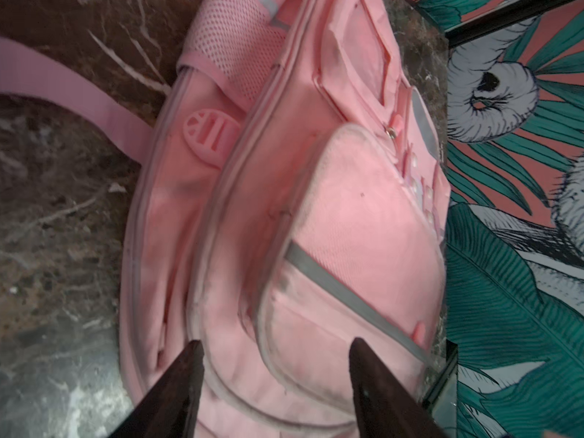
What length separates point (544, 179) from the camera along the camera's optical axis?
0.543 metres

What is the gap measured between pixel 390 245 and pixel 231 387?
139 millimetres

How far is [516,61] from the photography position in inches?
21.41

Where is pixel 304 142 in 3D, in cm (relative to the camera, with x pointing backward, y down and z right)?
(-15.2, -4.5, 0.7)

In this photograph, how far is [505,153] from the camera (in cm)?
57.8

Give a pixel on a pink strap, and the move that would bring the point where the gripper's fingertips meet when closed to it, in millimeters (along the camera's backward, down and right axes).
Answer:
[26, 72], offset (-21, -120, -132)

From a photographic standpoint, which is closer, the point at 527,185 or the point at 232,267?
the point at 232,267

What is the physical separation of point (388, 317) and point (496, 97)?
0.627 metres

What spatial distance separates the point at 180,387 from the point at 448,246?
0.755 m

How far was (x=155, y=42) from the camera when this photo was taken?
0.161 metres

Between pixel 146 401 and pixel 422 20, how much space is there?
2.011 ft

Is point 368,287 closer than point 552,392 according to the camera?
Yes

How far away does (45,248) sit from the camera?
12.8 centimetres

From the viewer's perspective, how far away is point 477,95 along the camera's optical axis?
0.596 metres

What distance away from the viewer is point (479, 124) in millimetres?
603

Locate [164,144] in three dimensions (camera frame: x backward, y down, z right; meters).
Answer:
(-0.141, -0.042, -0.077)

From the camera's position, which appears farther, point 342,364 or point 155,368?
point 342,364

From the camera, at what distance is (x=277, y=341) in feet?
0.403
